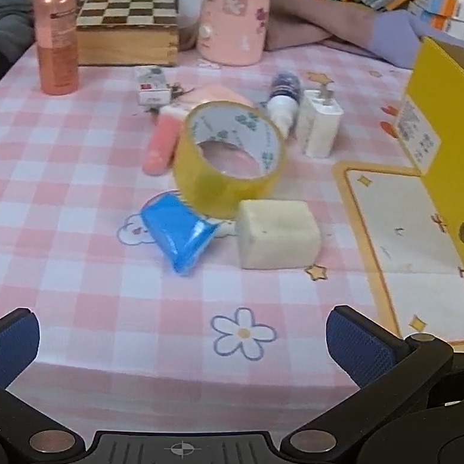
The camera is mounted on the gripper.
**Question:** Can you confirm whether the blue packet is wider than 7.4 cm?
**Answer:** No.

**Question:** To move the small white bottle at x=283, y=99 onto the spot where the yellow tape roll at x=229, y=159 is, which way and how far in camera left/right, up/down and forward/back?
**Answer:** 5.7 cm left; 6.3 cm down; 2.7 cm back.

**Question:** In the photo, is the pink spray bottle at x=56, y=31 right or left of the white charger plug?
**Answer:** Left.

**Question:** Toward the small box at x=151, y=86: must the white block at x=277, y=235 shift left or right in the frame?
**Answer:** Left.

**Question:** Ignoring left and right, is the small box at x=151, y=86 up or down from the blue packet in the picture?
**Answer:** Up.

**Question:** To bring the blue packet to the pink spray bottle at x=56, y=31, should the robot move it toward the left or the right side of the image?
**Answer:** Left.

